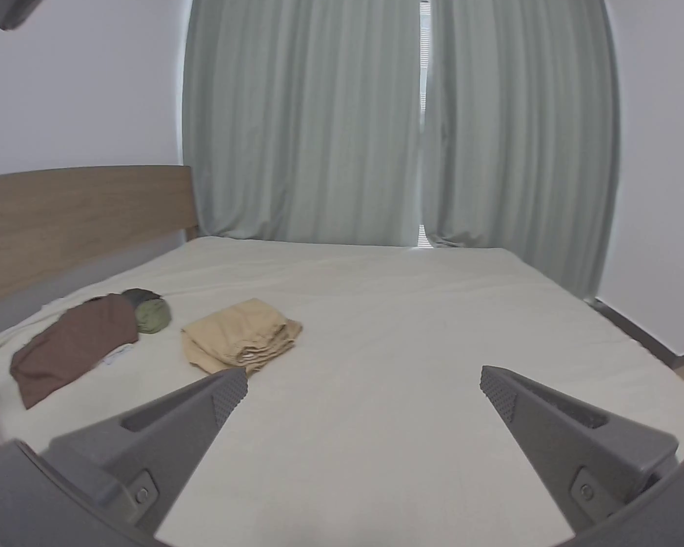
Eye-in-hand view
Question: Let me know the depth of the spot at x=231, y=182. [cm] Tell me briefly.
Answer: The distance between the lens and the spot at x=231, y=182 is 146.1 centimeters.

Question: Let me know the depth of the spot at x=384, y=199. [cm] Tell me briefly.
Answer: The distance between the lens and the spot at x=384, y=199 is 138.1 centimeters.

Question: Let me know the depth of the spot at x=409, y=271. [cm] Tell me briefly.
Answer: The distance between the lens and the spot at x=409, y=271 is 104.3 centimeters.

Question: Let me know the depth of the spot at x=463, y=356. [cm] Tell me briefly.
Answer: The distance between the lens and the spot at x=463, y=356 is 52.4 centimeters.

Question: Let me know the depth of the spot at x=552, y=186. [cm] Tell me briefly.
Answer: The distance between the lens and the spot at x=552, y=186 is 113.8 centimeters.

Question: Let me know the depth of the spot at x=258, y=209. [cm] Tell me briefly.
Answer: The distance between the lens and the spot at x=258, y=209 is 148.5 centimeters.

